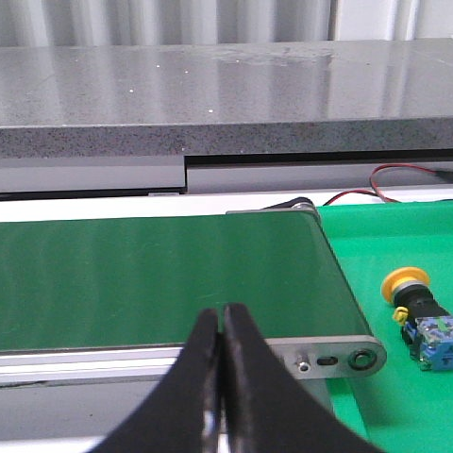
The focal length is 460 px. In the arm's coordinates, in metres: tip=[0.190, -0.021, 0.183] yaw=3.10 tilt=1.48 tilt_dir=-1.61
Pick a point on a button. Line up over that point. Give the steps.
Button: pixel (421, 316)
Where the gripper would land: below the image
Offset right in the image ≈ 0.135 m
Offset up in the image ≈ 0.176 m
Image right, in the arm's axes = (cos(yaw), sin(yaw)) = (cos(3.10), sin(3.10)) = (-0.999, 0.042)
Image up, in the arm's axes = (-sin(yaw), cos(yaw)) = (-0.042, -0.999)
Move = offset right × image right + offset up × image up = 0.135 × (-0.999, 0.042) + 0.176 × (-0.042, -0.999) = (-0.142, -0.170) m
New position = tip + move = (0.190, -0.021) + (-0.142, -0.170) = (0.048, -0.191) m
Distance to move = √((-0.142)² + (-0.170)²) = 0.222 m
Lined up to begin with (within 0.02 m)? 0.222 ≥ 0.02, so no
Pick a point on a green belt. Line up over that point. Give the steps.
Green belt: pixel (118, 284)
Where the gripper would land: below the image
Offset right in the image ≈ -0.073 m
Offset up in the image ≈ 0.166 m
Image right, in the arm's axes = (cos(yaw), sin(yaw)) = (cos(3.10), sin(3.10)) = (-0.999, 0.042)
Image up, in the arm's axes = (-sin(yaw), cos(yaw)) = (-0.042, -0.999)
Move = offset right × image right + offset up × image up = -0.073 × (-0.999, 0.042) + 0.166 × (-0.042, -0.999) = (0.066, -0.169) m
New position = tip + move = (0.190, -0.021) + (0.066, -0.169) = (0.256, -0.190) m
Distance to move = √(0.066² + (-0.169)²) = 0.181 m
Lined up to begin with (within 0.02 m)? 0.181 ≥ 0.02, so no
